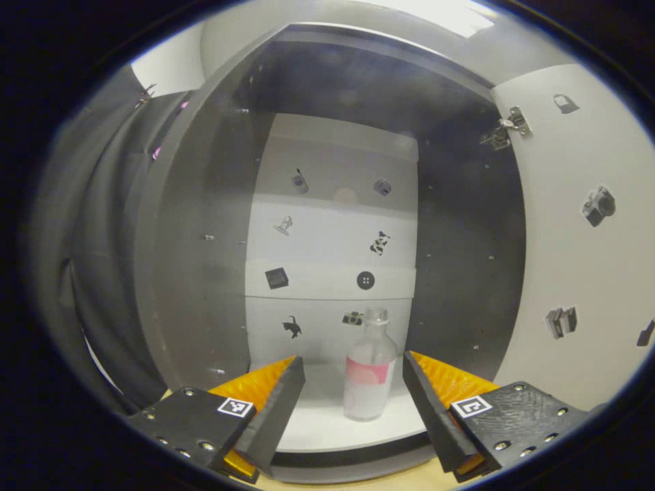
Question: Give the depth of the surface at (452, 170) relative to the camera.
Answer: About 35.4 centimeters.

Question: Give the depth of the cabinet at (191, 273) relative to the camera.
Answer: About 14.8 centimeters.

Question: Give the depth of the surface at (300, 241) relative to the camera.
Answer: About 42.2 centimeters.

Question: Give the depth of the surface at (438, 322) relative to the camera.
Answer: About 35.9 centimeters.

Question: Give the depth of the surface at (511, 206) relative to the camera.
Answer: About 21.8 centimeters.

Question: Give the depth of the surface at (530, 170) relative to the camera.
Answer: About 17.3 centimeters.

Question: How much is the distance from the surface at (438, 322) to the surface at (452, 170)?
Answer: About 34.4 centimeters.

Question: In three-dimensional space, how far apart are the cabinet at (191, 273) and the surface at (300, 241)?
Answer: About 28.2 centimeters.

